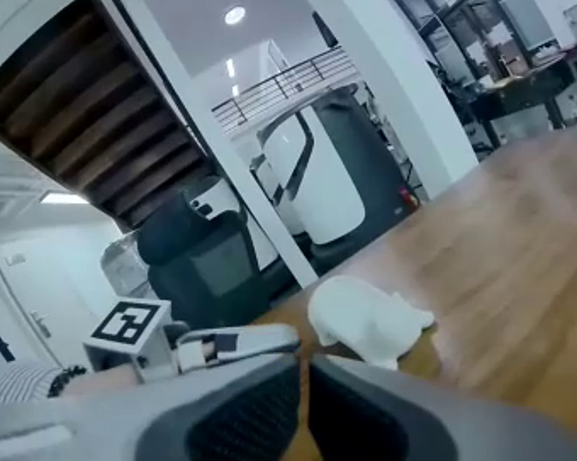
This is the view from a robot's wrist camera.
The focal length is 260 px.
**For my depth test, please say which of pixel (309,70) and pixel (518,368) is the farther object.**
Pixel (309,70).

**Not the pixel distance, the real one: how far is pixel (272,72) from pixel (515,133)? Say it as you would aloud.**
Twenty feet.

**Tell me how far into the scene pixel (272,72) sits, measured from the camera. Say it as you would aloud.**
Nineteen feet.

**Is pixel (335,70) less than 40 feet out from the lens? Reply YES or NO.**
YES.

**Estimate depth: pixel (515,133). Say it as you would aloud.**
Four feet.

